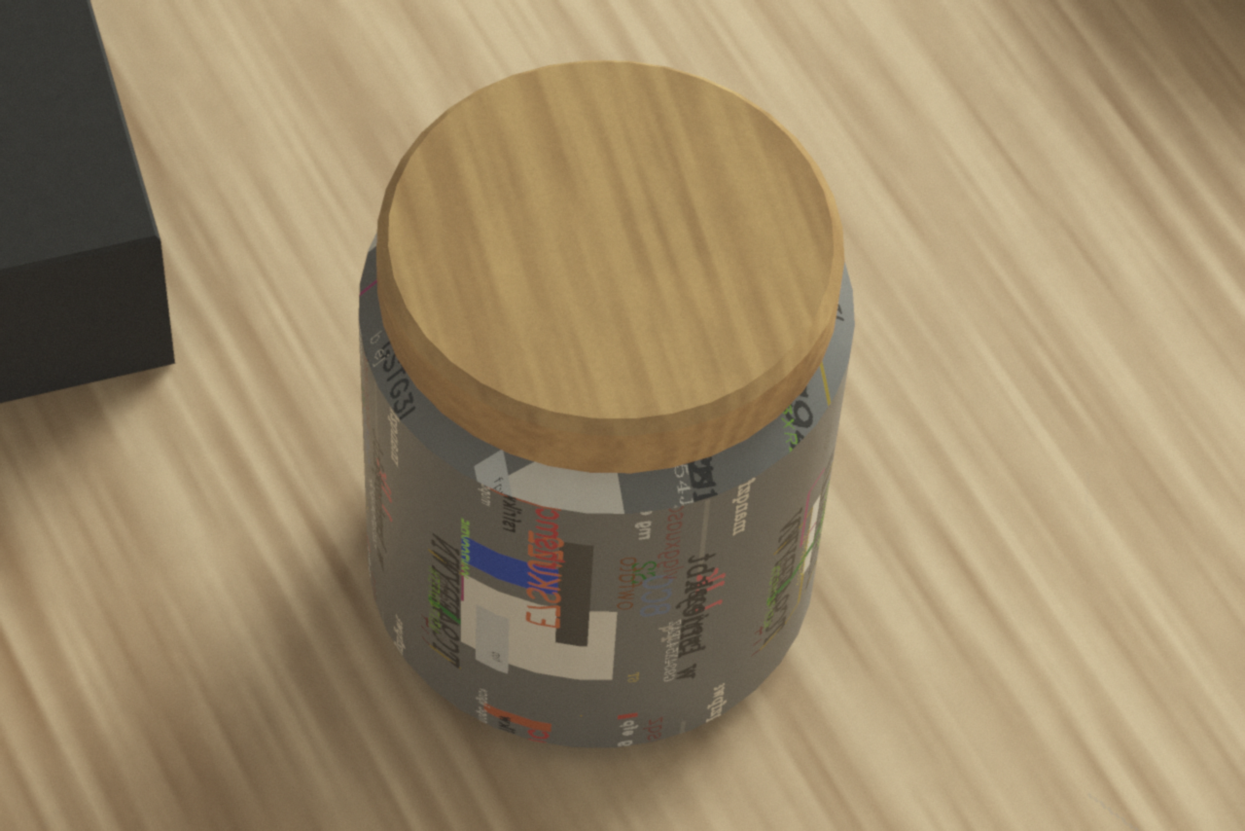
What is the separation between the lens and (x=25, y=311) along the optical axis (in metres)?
0.666

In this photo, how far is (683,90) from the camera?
0.602 meters

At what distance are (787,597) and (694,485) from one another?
0.203ft

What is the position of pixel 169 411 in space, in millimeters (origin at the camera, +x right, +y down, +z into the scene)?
(-89, -1, 689)

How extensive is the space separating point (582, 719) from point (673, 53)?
0.566ft

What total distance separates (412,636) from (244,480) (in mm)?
59

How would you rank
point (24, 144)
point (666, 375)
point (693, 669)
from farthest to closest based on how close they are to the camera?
point (24, 144) > point (693, 669) > point (666, 375)

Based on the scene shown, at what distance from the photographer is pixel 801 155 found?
1.953ft

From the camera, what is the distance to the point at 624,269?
581 mm

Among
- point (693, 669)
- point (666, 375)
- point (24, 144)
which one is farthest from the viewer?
point (24, 144)

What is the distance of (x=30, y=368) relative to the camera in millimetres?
681

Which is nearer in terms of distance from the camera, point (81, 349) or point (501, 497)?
point (501, 497)

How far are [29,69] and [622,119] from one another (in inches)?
5.62

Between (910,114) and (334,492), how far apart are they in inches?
5.98

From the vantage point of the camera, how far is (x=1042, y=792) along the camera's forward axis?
649 millimetres

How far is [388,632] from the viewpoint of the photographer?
0.655 meters

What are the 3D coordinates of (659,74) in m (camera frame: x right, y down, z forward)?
(0.006, -0.059, 0.604)

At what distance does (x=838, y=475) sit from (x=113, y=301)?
0.474ft

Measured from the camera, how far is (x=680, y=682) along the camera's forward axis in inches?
24.79

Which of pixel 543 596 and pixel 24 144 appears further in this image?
pixel 24 144

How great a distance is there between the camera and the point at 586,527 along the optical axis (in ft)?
1.906

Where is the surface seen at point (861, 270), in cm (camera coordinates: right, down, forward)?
(4.9, -2.9, 71.4)

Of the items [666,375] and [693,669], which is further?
[693,669]
